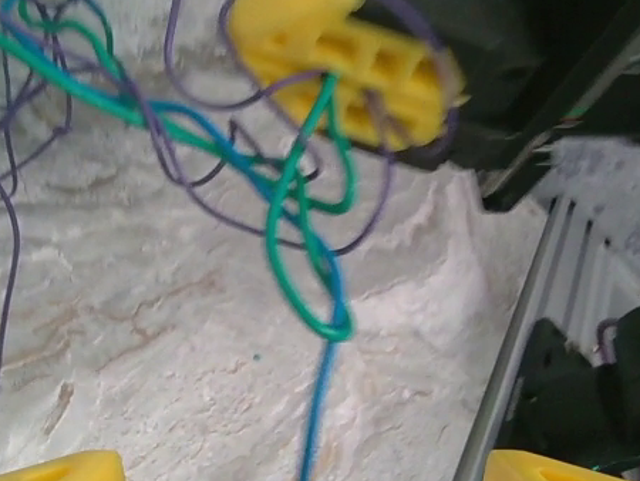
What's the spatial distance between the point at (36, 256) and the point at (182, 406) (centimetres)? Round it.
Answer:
About 10 centimetres apart.
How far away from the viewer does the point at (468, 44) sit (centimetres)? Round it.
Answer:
It's about 13 centimetres away.
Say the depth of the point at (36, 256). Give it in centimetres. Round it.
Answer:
Approximately 26 centimetres.
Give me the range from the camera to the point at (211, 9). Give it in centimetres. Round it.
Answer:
It's roughly 43 centimetres from the lens.
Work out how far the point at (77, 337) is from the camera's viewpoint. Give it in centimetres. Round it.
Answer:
Its depth is about 25 centimetres.
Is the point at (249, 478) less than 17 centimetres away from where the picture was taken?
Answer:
no
